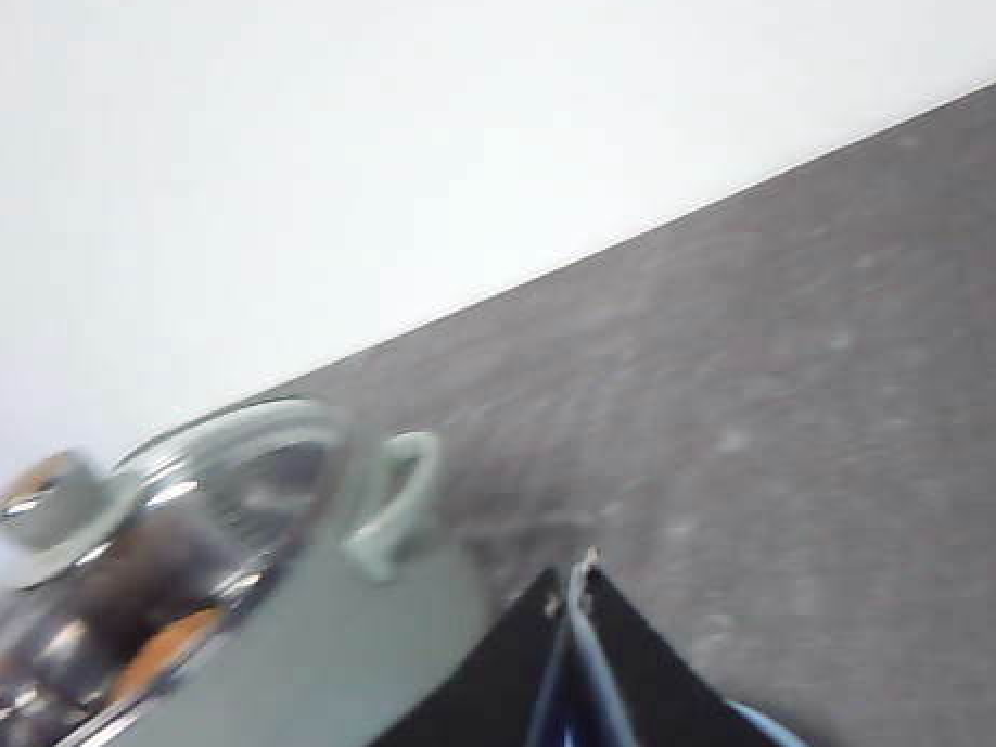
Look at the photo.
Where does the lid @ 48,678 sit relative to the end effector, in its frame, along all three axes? left 25.3 cm, down 22.5 cm, forward 28.2 cm
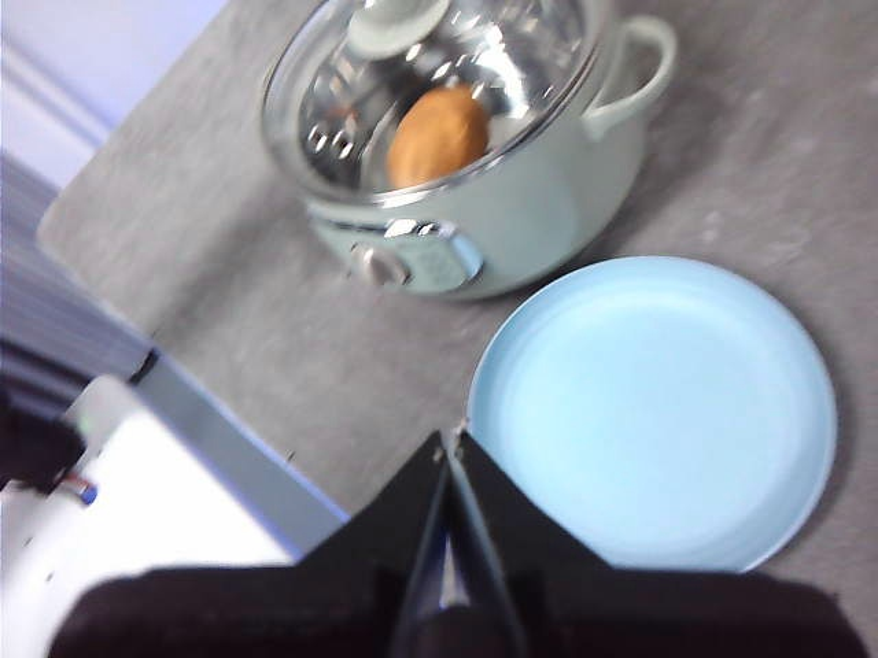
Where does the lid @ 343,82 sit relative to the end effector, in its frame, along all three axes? left 7.8 cm, up 7.5 cm, forward 38.2 cm
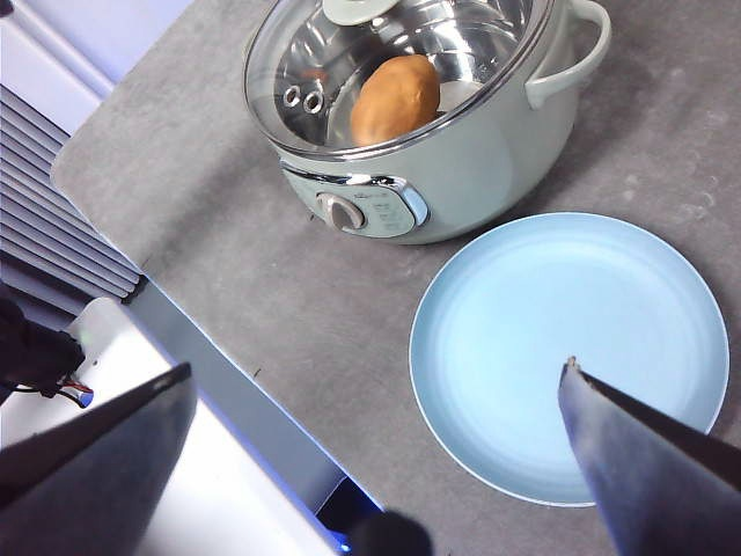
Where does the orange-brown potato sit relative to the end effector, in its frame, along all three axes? right 1.6 cm, up 5.5 cm, forward 30.0 cm
